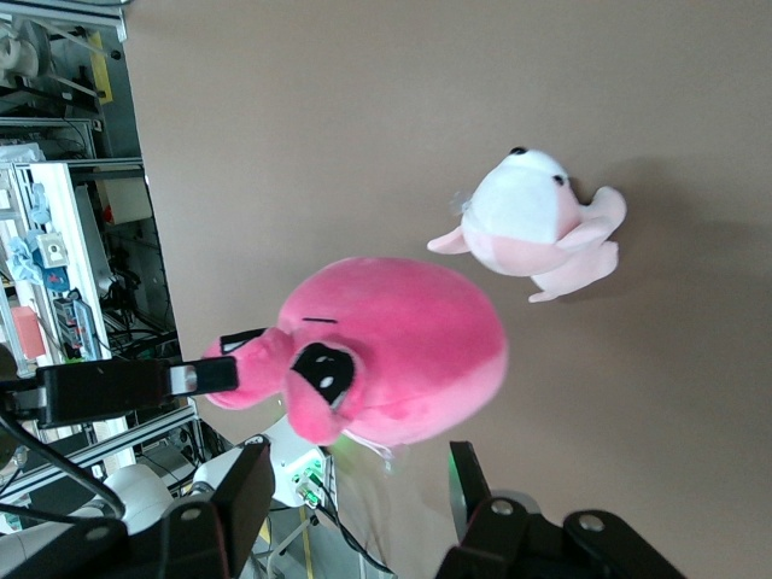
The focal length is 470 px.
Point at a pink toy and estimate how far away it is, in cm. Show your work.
Location: (526, 226)
Endpoints: (511, 275), (565, 172)
Size in pixels = sqrt((565 - 511)^2 + (275 - 172)^2) = 116 px
Actual size: about 9.9 cm
Distance from the camera = focal length * actual size / size in pixels = 470 * 9.9 / 116 = 40.1 cm
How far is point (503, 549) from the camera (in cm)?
9.6
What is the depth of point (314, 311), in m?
0.224
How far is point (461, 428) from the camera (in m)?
0.716
